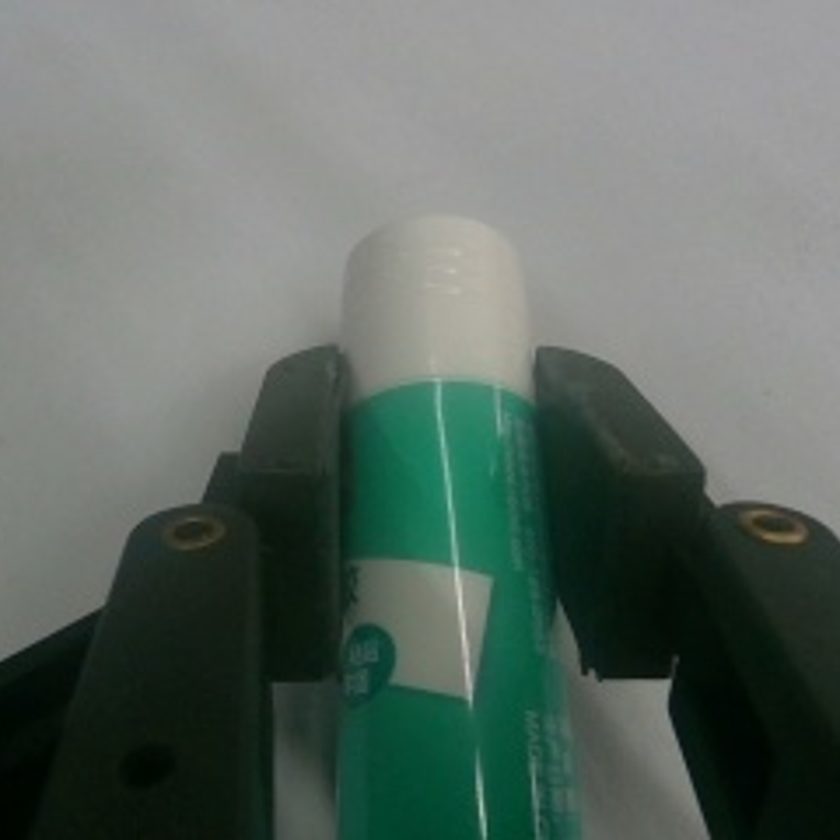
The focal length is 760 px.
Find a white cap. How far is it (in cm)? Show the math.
Location: (432, 288)
Opposite edges: (343, 310), (522, 307)
Span in pixels = sqrt((522 - 343)^2 + (310 - 307)^2) = 179 px
True span: about 2.1 cm
Depth = focal length * true span / span in pixels = 760 * 2.1 / 179 = 8.9 cm
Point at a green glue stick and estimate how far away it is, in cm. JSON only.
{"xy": [453, 740], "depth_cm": 6.4}
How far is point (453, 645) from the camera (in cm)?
6.7
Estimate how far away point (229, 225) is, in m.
0.133
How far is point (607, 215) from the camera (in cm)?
13.5
